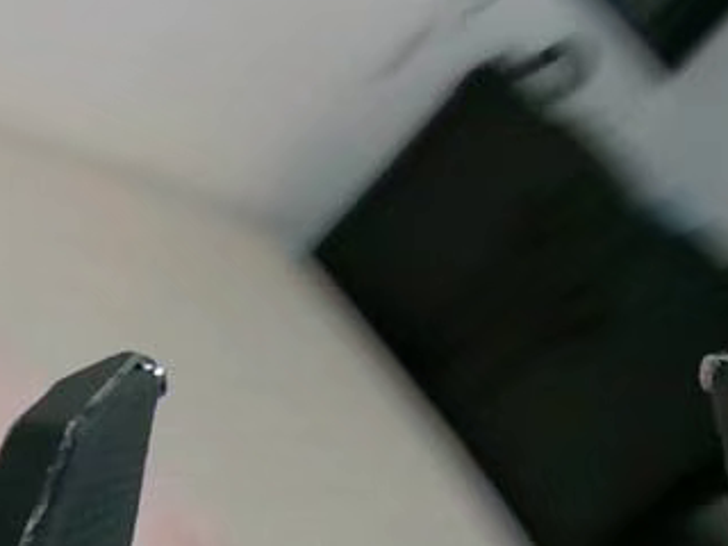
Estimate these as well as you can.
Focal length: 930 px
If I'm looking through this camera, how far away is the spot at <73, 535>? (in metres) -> about 0.082 metres
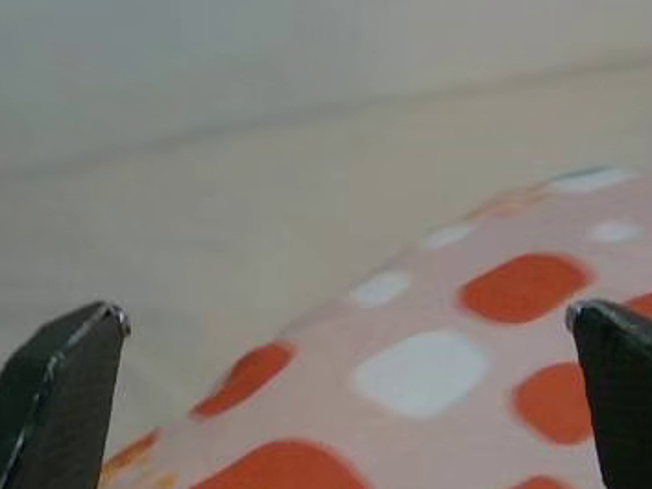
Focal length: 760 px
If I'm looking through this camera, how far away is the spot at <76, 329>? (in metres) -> about 0.092 metres
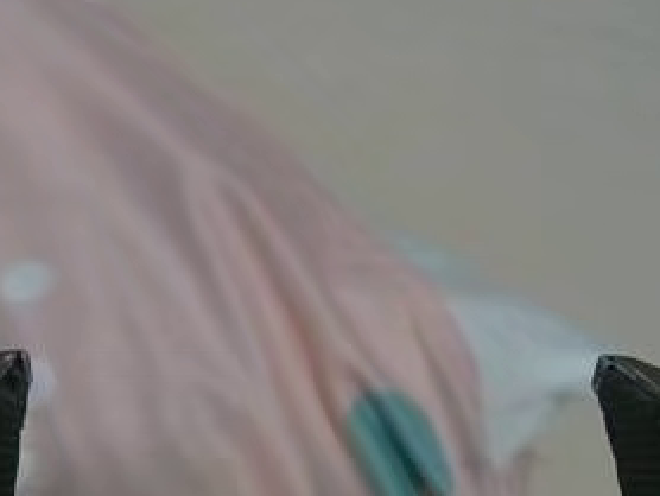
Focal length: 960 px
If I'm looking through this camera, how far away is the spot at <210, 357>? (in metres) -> about 0.241 metres
